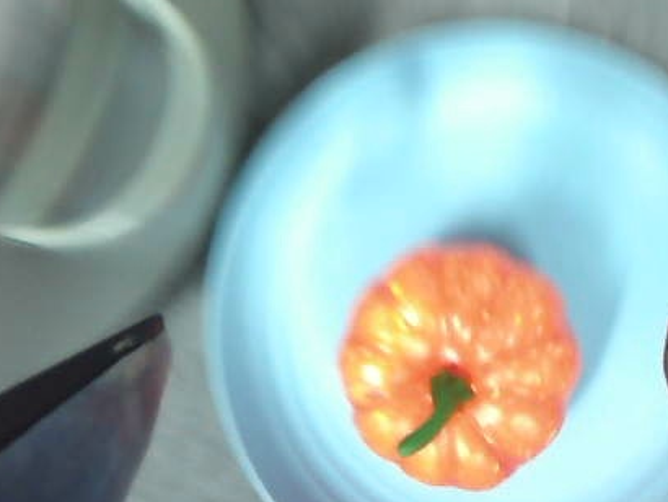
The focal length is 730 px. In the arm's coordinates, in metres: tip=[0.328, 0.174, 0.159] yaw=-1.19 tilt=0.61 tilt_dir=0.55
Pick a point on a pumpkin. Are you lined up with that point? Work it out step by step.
Pumpkin: pixel (457, 359)
Where the gripper would land if it went straight down: (451, 347)
Offset right in the image ≈ 0.001 m
Offset up in the image ≈ -0.004 m
Image right, in the arm's axes = (cos(yaw), sin(yaw)) = (cos(-1.19), sin(-1.19)) = (0.372, -0.928)
Image up, in the arm's axes = (-sin(yaw), cos(yaw)) = (0.928, 0.372)
Move = offset right * image right + offset up * image up = 0.001 * (0.372, -0.928) + (-0.004) * (0.928, 0.372) = (-0.003, -0.002) m
Goal = tip + move = (0.328, 0.174) + (-0.003, -0.002) = (0.325, 0.172) m
Length of the move = sqrt((-0.003)^2 + (-0.002)^2) = 0.004 m
Lined up (within 0.02 m)? 0.004 < 0.02, so yes
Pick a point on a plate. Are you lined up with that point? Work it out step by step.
Plate: pixel (536, 131)
Where the gripper would land if it went straight down: (451, 347)
Offset right in the image ≈ 0.030 m
Offset up in the image ≈ 0.083 m
Image right, in the arm's axes = (cos(yaw), sin(yaw)) = (cos(-1.19), sin(-1.19)) = (0.372, -0.928)
Image up, in the arm's axes = (-sin(yaw), cos(yaw)) = (0.928, 0.372)
Move = offset right * image right + offset up * image up = 0.030 * (0.372, -0.928) + 0.083 * (0.928, 0.372) = (0.088, 0.003) m
Goal = tip + move = (0.328, 0.174) + (0.088, 0.003) = (0.416, 0.177) m
Length of the move = sqrt(0.088^2 + 0.003^2) = 0.088 m
Lined up (within 0.02 m)? 0.088 >= 0.02, so no
